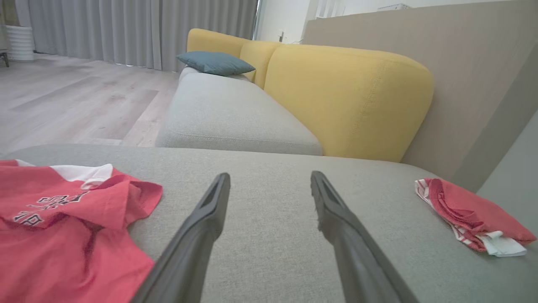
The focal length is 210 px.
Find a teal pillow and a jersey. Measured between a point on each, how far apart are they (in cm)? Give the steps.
Teal pillow: pixel (215, 62), depth ≈ 155.7 cm
Jersey: pixel (63, 227), depth ≈ 18.0 cm
Difference across the image ≈ 84.1 cm
Depth difference = 155.7 - 18.0 = 137.7 cm
Total distance = sqrt(difference across the image^2 + depth difference^2) = sqrt(84.1^2 + 137.7^2) = 161.4 cm
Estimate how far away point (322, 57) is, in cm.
90.1
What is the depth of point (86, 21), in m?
2.657
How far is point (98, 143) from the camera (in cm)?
103.4
